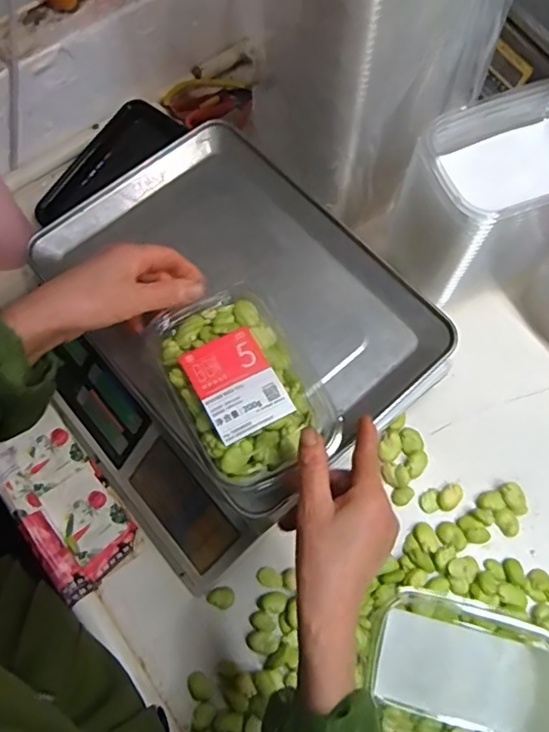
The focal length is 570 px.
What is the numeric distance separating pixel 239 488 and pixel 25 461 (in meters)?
0.259

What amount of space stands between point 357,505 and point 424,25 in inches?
13.08

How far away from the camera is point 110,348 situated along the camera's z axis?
0.484 metres

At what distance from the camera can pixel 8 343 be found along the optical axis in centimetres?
36.5

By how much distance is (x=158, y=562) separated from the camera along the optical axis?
533 mm

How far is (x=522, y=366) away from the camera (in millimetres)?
599

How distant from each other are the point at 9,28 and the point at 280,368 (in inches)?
18.89

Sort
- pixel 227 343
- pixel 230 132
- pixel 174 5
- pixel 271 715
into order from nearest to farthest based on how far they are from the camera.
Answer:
1. pixel 271 715
2. pixel 227 343
3. pixel 230 132
4. pixel 174 5

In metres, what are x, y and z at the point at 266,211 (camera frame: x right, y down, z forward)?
(-0.008, -0.147, 0.541)

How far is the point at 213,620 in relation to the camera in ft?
1.681

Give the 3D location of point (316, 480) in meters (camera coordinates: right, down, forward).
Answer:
(0.028, 0.077, 0.377)

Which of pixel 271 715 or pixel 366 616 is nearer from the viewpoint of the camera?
pixel 271 715

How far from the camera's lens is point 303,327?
0.495 m

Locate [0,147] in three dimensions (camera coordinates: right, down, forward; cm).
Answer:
(-30.8, -24.6, 63.5)

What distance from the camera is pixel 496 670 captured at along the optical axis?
1.567 ft

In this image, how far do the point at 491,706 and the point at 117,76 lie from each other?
0.748 meters

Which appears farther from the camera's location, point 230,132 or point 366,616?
point 230,132

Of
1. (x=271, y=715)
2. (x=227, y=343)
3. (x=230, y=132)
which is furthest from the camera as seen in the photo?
(x=230, y=132)

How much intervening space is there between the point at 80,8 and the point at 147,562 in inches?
22.66

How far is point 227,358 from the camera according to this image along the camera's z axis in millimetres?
443

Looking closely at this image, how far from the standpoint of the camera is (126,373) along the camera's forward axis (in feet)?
1.607

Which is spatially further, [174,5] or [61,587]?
[174,5]

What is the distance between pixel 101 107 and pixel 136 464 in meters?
0.442
